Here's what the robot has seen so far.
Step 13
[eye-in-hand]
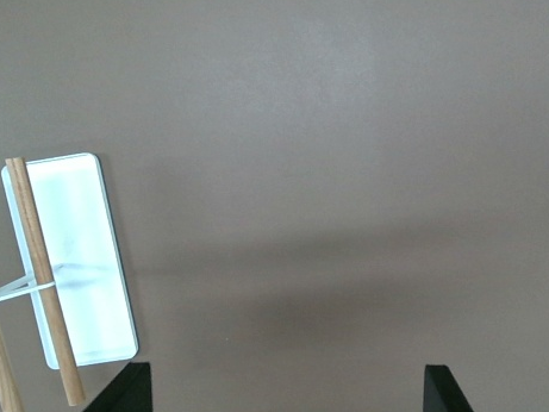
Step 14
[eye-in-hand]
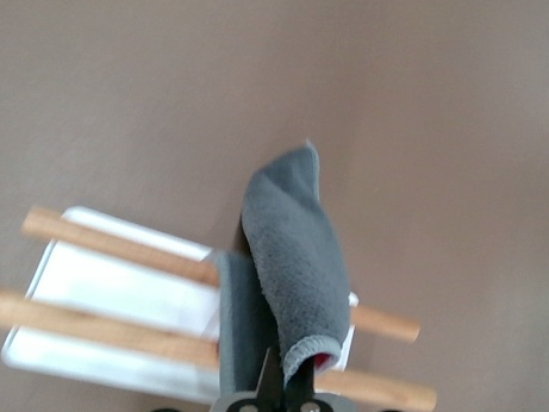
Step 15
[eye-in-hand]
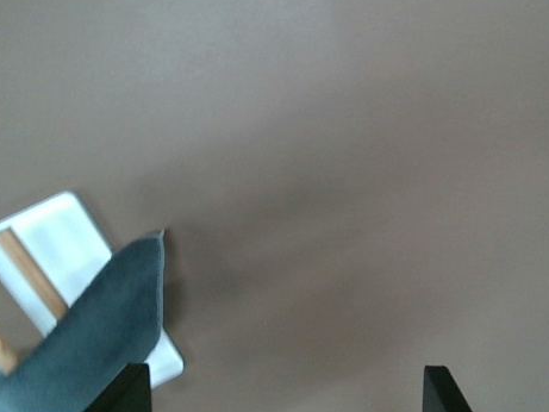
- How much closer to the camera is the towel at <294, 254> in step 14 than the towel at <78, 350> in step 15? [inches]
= 8.2
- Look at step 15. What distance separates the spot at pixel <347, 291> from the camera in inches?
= 21.7
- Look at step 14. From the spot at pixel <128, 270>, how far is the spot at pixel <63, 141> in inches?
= 4.2
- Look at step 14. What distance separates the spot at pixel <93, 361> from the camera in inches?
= 13.0
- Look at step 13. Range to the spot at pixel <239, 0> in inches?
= 19.3
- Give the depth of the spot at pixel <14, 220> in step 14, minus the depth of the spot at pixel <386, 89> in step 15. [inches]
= -6.2
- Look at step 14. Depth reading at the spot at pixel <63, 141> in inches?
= 13.9
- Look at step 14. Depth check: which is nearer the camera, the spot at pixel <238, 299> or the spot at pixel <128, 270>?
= spot at pixel <238, 299>
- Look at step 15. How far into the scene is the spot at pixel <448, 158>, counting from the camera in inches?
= 20.4
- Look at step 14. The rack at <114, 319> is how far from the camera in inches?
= 8.6
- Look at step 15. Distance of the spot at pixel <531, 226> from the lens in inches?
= 21.7
